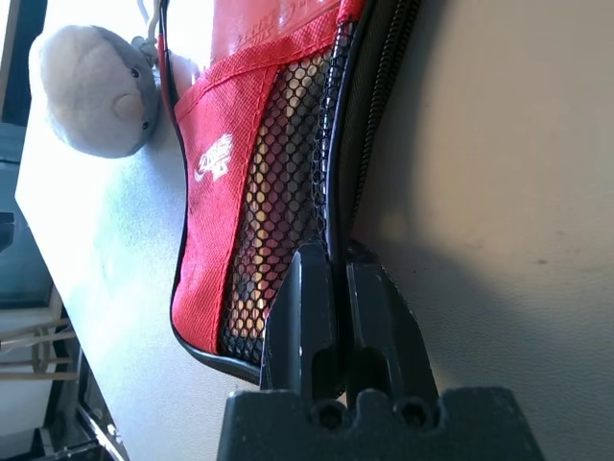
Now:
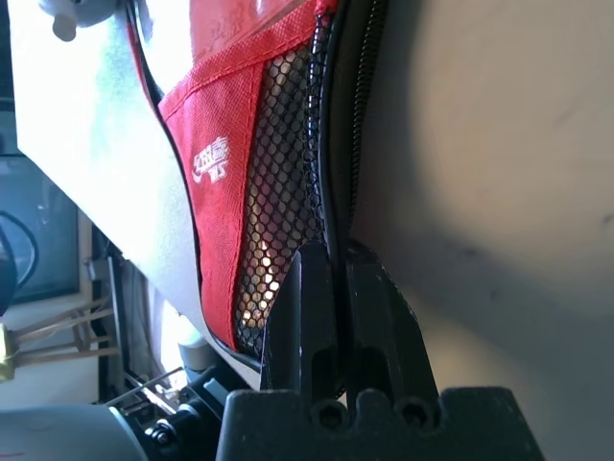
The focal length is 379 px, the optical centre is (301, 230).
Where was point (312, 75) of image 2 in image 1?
moved
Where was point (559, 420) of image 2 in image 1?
out of view
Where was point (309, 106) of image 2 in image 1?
moved
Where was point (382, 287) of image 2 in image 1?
on the gripper
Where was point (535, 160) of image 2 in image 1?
out of view
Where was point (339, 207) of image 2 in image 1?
moved
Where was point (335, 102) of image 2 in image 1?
moved
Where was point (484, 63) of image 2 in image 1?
out of view
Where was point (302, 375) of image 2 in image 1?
on the gripper
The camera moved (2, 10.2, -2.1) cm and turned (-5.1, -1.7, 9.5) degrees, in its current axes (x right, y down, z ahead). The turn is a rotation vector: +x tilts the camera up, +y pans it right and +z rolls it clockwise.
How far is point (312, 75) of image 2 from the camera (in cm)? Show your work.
Same point in image 1: it moved, so can't triangulate
Estimated depth ≈ 11.5 cm
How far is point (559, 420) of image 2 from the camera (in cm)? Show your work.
Same point in image 1: out of view, so can't triangulate
Estimated depth ≈ 9.8 cm
